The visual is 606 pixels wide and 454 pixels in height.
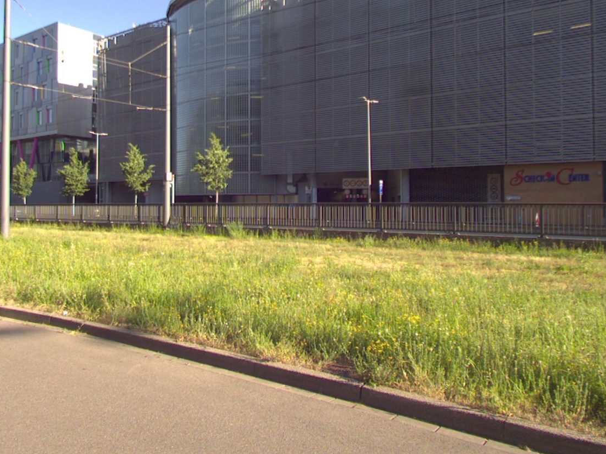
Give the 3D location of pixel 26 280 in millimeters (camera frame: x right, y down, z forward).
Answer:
(-4632, 896, 8637)

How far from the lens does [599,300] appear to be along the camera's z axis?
27.8 feet

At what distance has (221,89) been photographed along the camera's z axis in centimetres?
5643

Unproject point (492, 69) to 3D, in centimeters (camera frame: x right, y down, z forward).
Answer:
(1399, -1165, 4354)

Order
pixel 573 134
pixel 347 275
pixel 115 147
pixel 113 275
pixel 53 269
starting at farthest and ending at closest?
pixel 115 147
pixel 573 134
pixel 347 275
pixel 53 269
pixel 113 275

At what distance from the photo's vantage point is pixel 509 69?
43.0m

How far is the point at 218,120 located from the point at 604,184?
3394 centimetres

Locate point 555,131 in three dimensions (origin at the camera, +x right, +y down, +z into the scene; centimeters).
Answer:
(1752, -667, 4193)

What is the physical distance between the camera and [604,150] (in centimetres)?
4033

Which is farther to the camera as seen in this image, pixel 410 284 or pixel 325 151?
pixel 325 151

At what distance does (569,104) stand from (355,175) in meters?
21.8

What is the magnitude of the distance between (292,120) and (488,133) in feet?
63.7

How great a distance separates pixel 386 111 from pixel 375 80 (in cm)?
298

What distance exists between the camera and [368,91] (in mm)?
48892

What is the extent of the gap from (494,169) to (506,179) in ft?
13.9

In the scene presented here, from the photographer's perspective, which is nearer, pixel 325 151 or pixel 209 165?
pixel 209 165

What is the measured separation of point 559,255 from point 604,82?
29185 millimetres

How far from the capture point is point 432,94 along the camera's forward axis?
46.0m

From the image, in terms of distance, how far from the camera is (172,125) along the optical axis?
6237cm

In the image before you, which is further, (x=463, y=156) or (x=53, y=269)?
(x=463, y=156)

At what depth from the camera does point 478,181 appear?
5074 centimetres

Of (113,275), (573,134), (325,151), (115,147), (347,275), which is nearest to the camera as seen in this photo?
(113,275)

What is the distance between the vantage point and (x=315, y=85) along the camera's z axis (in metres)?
51.3
